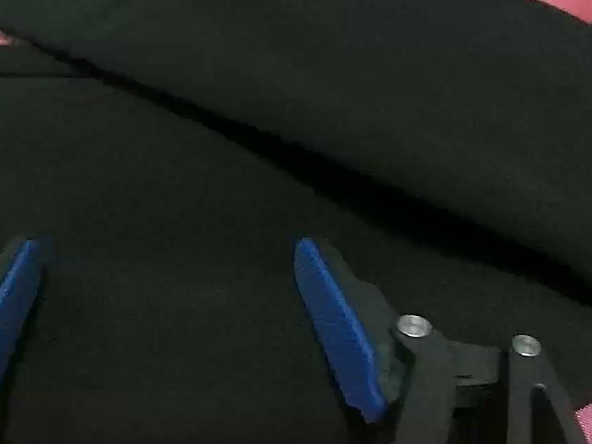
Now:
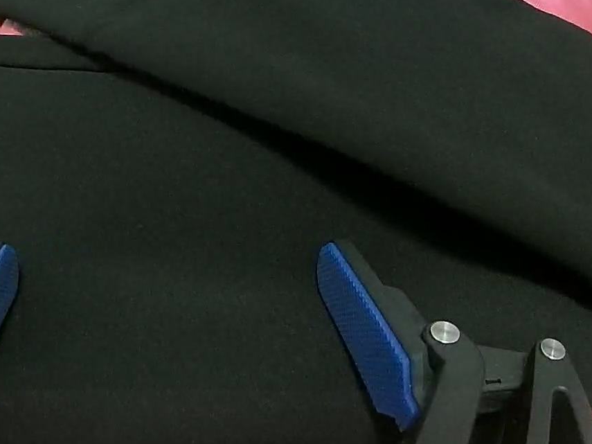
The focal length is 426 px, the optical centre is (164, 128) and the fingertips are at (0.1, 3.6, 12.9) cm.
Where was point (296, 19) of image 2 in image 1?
[270, 15]
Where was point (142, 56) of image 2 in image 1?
[122, 57]
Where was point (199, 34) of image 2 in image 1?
[175, 33]
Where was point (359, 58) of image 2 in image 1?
[332, 50]
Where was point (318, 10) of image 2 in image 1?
[293, 4]
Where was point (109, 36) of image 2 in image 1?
[91, 42]
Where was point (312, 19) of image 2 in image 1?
[287, 14]
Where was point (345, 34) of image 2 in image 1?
[320, 27]
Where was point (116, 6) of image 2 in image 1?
[99, 12]
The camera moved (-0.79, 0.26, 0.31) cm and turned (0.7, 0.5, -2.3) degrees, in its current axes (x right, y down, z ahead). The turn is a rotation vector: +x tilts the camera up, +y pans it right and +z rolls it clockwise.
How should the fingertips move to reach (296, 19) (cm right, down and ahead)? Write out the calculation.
Match in image 1: (270, 15)
Lens distortion: small
Corrected for the turn = (270, 15) rotated by (-0.7, -0.5, 2.3) degrees = (270, 25)
Disparity in x = 270 - 296 = -26 px
Pixels from centre = 270 - 164 = 106 px
Depth = (focal length × move right - pixels from centre × move ahead) / disparity = (426 × (-0.79) - 106 × 0.31) / (-26) = (-336.54 - 32.86) / (-26) = -369.4 / (-26) = 14.2 cm
Right of the camera ≈ 4.6 cm
Down from the camera ≈ -3.9 cm
From the fingertips = (right, down, depth) - fingertips = (4.6, -3.9, 14.2) - (0.1, 3.6, 12.9) = (4.5, -7.5, 1.3) cm
Is that point where the fingertips would close? no
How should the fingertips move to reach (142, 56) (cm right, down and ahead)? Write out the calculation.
Match in image 1: (122, 57)
Lens distortion: small
Corrected for the turn = (122, 57) rotated by (-0.7, -0.5, 2.3) degrees = (121, 61)
Disparity in x = 121 - 142 = -21 px
Pixels from centre = 121 - 164 = -43 px
Depth = (focal length × move right - pixels from centre × move ahead) / disparity = (426 × (-0.79) - (-43) × 0.31) / (-21) = (-336.54 - (-13.33)) / (-21) = -323.21 / (-21) = 15.4 cm
Right of the camera = (x - centre x) × depth / focal length = (142 - 164) × 15.4 / 426 = -0.8 cm
Down from the camera = (y - centre y) × depth / focal length = (56 - 128) × 15.4 / 426 = -2.6 cm
From the fingertips = (right, down, depth) - fingertips = (-0.8, -2.6, 15.4) - (0.1, 3.6, 12.9) = (-0.9, -6.2, 2.5) cm
Is that point where the fingertips would close? no
